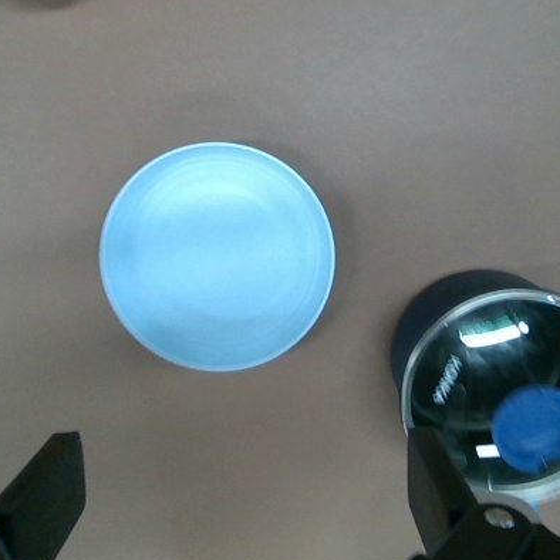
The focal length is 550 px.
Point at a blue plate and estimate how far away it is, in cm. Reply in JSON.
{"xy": [216, 250], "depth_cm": 48.9}
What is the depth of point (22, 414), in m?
0.524
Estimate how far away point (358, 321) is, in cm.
49.8
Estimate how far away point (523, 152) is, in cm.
46.6
